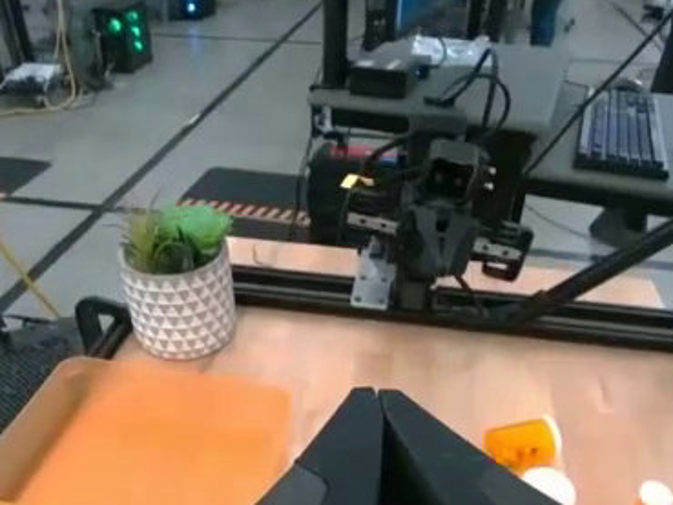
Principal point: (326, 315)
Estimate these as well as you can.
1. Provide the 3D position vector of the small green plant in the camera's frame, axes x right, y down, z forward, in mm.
-172, -89, 665
